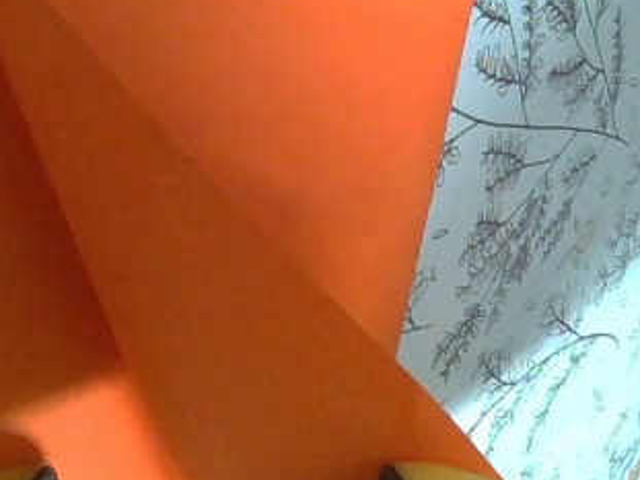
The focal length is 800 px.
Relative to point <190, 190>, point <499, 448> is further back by 5.2 inches.
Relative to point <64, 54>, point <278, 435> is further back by 0.9 inches.
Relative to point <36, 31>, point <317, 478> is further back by 1.1 inches.
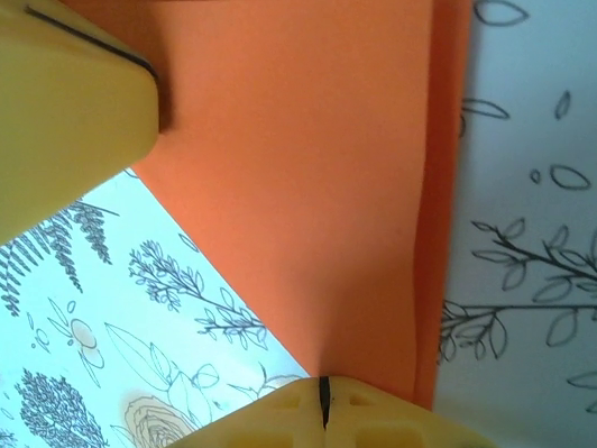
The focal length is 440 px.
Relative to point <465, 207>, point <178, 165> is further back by 0.9 inches.
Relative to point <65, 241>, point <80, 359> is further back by 0.8 inches.
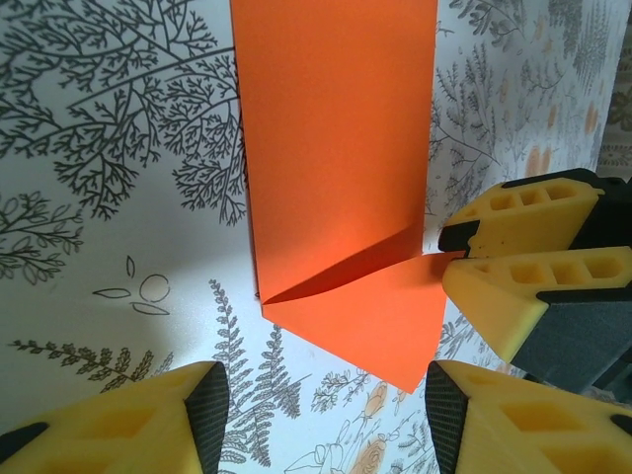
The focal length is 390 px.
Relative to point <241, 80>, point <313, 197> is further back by 1.1 inches.
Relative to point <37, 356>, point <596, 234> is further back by 3.4 inches.
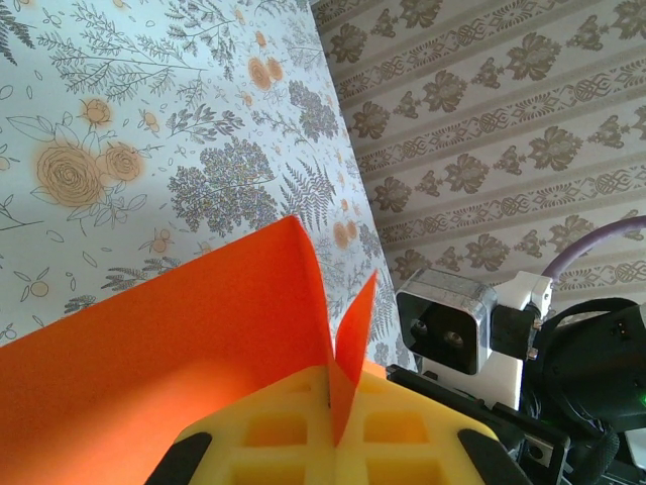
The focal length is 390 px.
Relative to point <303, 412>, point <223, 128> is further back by 13.0 inches.
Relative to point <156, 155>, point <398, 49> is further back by 13.5 inches.
